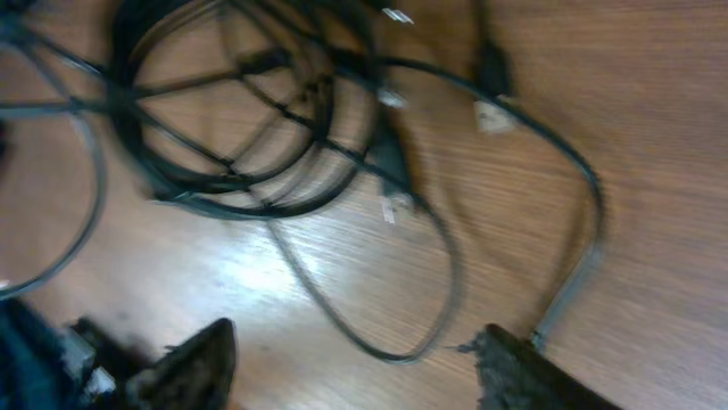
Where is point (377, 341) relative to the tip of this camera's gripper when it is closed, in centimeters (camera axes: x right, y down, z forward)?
(0.9, 4.1, 10.8)

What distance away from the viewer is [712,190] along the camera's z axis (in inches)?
4.63

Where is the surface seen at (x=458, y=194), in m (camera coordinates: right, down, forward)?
(0.044, -0.004, 0.164)

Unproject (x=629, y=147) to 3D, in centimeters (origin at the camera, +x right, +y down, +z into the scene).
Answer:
(9.4, -2.0, 12.8)

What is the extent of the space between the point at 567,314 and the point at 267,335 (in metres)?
0.189

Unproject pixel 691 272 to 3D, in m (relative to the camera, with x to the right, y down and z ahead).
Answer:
(0.112, 0.023, 0.124)

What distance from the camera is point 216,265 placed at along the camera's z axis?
0.276 m

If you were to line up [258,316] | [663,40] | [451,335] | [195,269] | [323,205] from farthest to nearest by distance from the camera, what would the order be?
[195,269] → [258,316] → [323,205] → [451,335] → [663,40]

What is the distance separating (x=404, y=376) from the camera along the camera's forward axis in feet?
0.644

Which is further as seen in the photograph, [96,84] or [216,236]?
[96,84]

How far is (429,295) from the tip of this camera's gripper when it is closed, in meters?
0.093

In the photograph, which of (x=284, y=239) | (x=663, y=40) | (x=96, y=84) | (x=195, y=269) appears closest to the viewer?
(x=663, y=40)

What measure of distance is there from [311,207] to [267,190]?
0.120ft

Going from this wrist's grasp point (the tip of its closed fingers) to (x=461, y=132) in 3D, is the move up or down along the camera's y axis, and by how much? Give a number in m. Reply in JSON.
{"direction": "up", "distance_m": 0.066}

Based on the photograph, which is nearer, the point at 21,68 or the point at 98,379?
the point at 98,379

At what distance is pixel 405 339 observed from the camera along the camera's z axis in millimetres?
193

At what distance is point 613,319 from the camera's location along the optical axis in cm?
13.8

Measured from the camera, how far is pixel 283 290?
9.41 inches

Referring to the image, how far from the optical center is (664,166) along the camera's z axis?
0.404 ft

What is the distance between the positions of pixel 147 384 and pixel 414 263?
0.137 m

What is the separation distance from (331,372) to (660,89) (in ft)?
0.697

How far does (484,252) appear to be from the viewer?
0.162m

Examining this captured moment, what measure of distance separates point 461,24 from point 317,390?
222 millimetres

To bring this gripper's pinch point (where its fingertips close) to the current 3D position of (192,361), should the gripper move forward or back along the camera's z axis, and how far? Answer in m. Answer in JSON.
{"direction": "back", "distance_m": 0.024}

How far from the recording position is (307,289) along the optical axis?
227 mm

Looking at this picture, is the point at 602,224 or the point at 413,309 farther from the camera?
the point at 413,309

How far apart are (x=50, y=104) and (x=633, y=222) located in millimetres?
538
